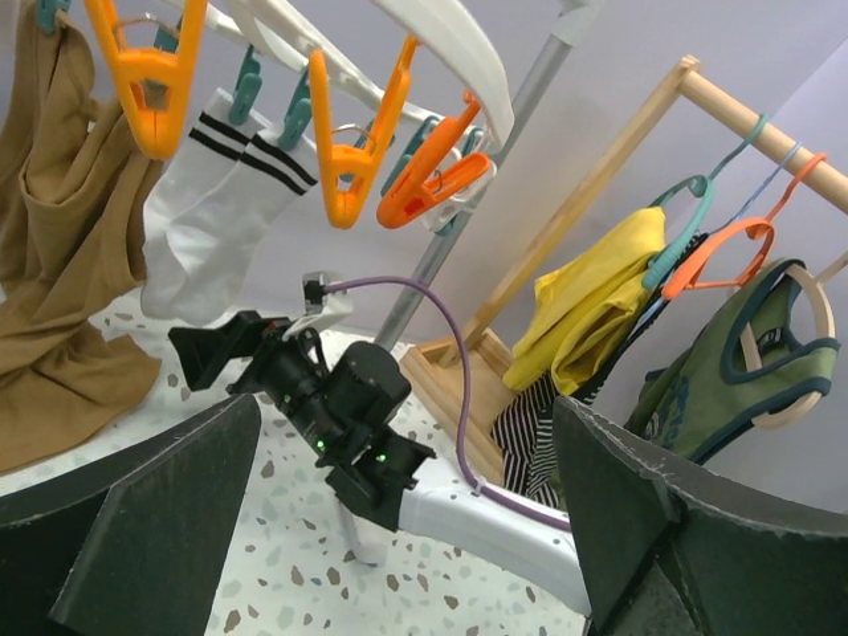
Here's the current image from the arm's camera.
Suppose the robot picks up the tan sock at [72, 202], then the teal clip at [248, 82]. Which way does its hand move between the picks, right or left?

right

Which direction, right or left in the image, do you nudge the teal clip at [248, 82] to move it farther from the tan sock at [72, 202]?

right

